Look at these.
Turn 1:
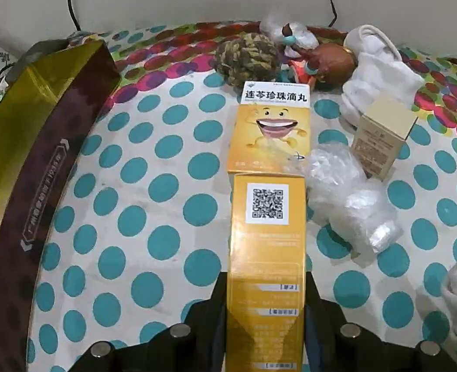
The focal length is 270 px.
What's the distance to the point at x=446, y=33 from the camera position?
About 216 millimetres.

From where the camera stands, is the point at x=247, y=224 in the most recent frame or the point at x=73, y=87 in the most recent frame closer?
The point at x=247, y=224 in the most recent frame.

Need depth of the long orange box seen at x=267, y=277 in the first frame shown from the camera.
About 95 millimetres.

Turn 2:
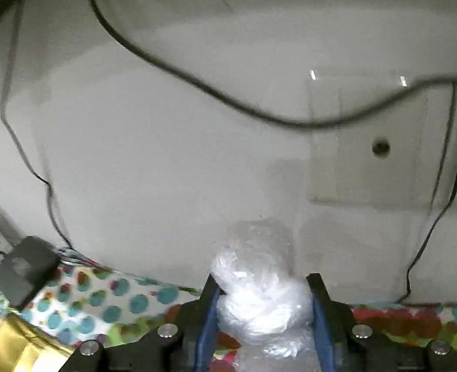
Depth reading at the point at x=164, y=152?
About 212 millimetres.

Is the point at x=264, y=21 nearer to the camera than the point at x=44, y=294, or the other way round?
The point at x=264, y=21.

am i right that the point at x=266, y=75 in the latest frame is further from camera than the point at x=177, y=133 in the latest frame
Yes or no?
No.

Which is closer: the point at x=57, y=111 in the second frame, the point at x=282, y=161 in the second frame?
The point at x=282, y=161 in the second frame.

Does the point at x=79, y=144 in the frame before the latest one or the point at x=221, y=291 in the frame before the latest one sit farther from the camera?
The point at x=79, y=144 in the frame before the latest one.

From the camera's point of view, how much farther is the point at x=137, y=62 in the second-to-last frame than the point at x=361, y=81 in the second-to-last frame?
About 120 millimetres.

